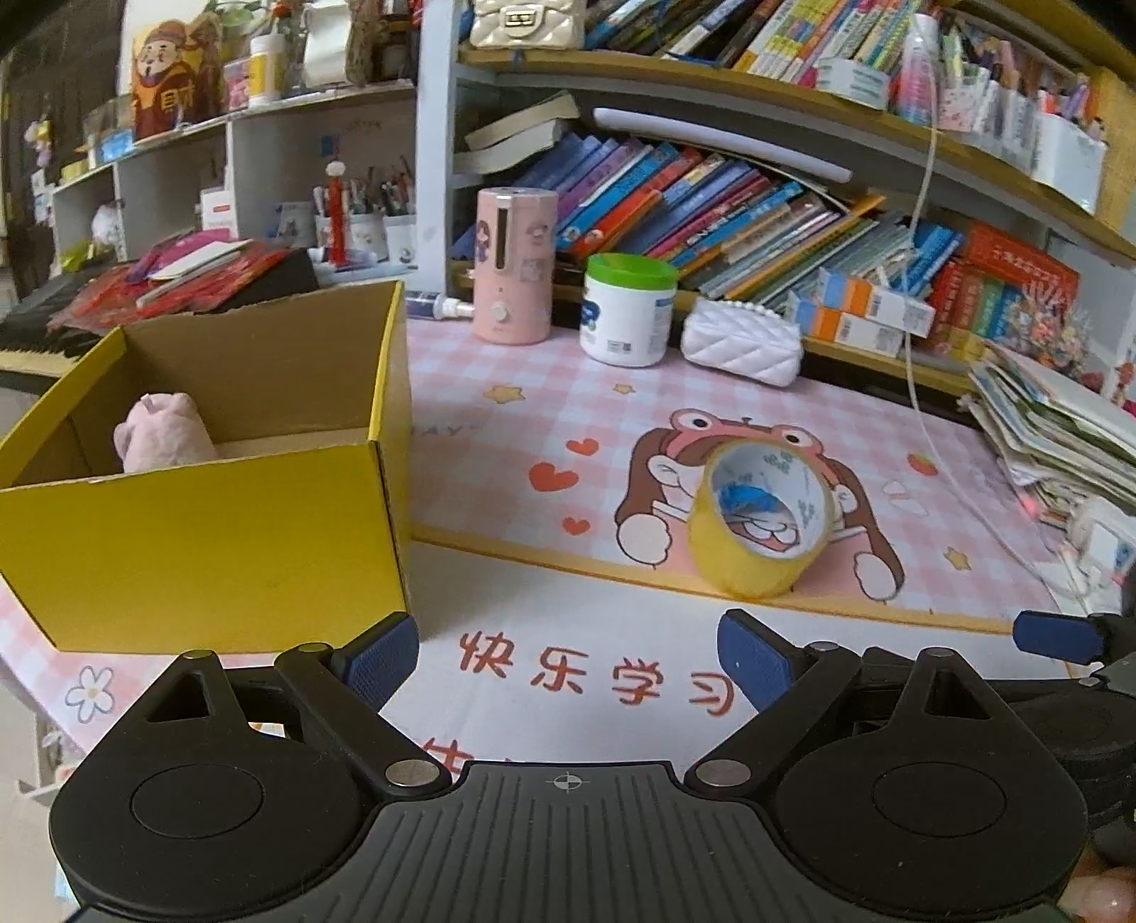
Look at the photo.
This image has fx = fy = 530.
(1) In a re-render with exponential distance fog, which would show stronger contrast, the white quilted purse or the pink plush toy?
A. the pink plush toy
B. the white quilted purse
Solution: A. the pink plush toy
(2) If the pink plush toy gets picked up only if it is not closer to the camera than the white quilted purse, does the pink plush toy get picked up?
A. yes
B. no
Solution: B. no
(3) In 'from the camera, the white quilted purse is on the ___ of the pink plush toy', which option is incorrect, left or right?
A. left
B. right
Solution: A. left
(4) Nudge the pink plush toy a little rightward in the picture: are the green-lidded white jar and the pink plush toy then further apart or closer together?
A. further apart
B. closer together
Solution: B. closer together
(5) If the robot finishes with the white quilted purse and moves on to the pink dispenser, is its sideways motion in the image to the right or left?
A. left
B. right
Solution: A. left
